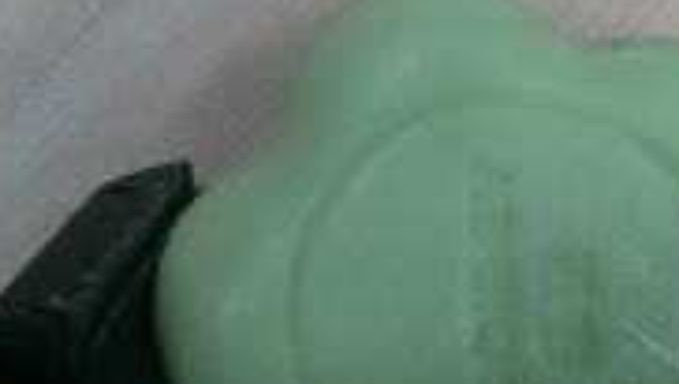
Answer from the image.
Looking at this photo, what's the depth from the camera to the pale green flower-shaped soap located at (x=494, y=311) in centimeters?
6.7 cm.
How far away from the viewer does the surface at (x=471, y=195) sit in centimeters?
6.6 cm.
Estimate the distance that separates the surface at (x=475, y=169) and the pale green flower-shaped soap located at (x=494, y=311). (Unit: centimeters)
1.2 cm.
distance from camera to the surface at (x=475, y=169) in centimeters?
6.6 cm.
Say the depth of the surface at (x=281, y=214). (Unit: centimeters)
6.8 cm.
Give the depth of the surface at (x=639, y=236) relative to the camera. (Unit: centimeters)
6.7 cm.
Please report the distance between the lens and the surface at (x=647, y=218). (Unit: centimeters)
6.7 cm.
